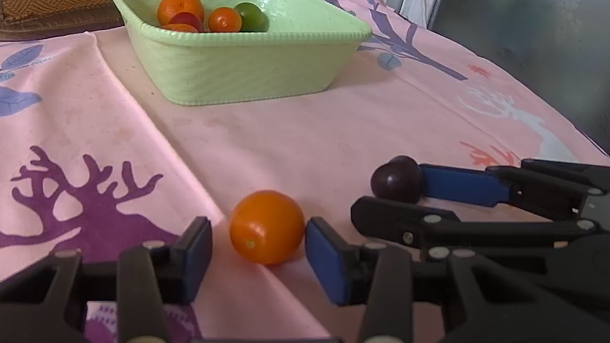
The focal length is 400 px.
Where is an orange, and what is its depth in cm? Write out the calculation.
Position in the image: (268, 224)
Opposite edges: (255, 262), (278, 192)
Span in pixels = √((278 - 255)² + (262 - 192)²) = 74 px
Real span ≈ 2.8 cm
Distance = focal length · real span / span in pixels = 400 · 2.8 / 74 = 15.1 cm
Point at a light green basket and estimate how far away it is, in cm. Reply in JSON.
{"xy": [310, 40], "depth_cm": 24.7}
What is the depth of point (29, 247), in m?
0.143
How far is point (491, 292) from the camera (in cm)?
7.8
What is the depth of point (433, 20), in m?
0.636
